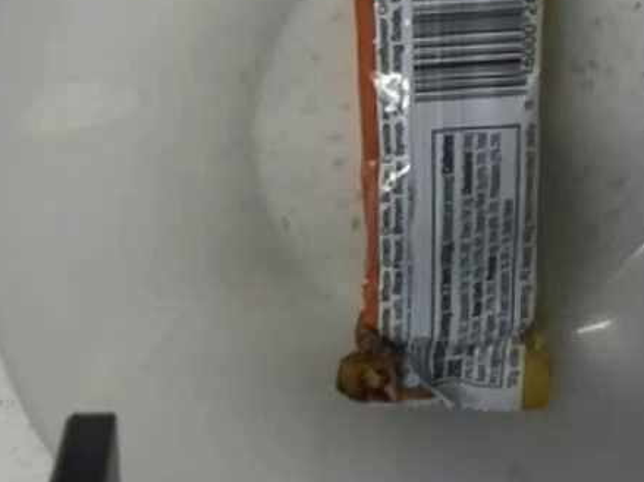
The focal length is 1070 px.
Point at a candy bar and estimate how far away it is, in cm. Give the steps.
Location: (462, 138)
Endpoints: (358, 134), (538, 141)
Apparent size = sqrt((538 - 358)**2 + (141 - 134)**2) = 180 px
Real size ~ 3.8 cm
Depth = focal length * real size / apparent size = 1070 * 3.8 / 180 = 22.6 cm
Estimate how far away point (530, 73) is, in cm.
22.4
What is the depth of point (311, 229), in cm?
27.3
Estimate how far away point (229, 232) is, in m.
0.253
